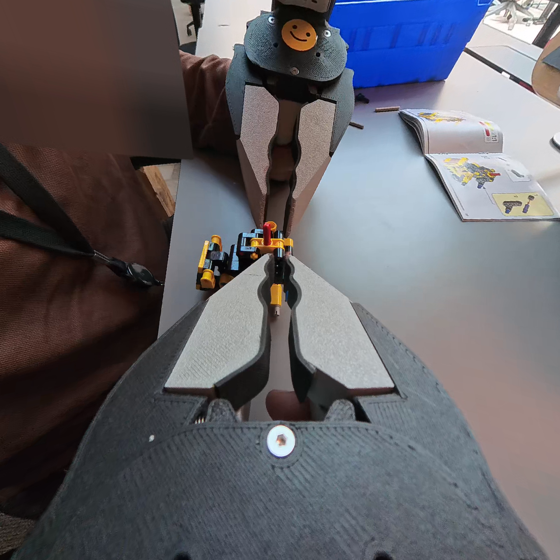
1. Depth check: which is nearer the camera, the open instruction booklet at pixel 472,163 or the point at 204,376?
point at 204,376
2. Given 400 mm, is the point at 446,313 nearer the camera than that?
Yes.
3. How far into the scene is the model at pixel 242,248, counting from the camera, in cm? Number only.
15.1
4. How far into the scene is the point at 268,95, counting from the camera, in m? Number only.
0.164
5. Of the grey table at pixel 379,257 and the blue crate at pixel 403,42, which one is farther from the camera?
blue crate
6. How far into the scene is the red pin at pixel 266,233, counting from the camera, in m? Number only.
0.147
